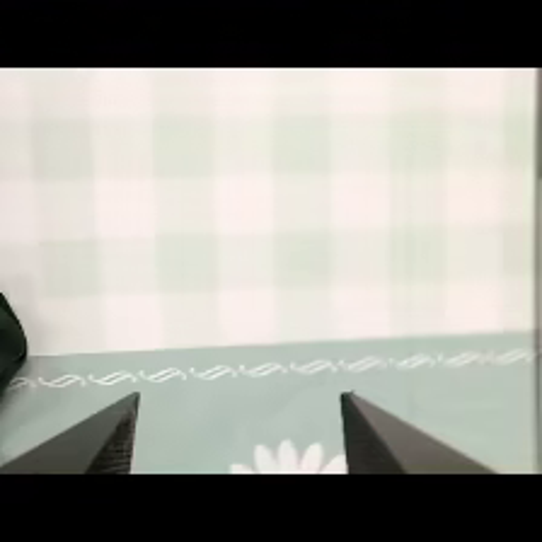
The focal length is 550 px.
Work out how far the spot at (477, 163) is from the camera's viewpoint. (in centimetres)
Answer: The spot at (477, 163) sits about 40.2 cm away.
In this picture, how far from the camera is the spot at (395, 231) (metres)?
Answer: Around 0.400 m.
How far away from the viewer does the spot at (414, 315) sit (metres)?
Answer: 0.406 m, roughly.
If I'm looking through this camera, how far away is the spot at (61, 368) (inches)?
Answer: 15.3 in.
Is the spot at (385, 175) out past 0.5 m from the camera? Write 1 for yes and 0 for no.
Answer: 0
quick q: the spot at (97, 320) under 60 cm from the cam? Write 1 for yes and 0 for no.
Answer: 1
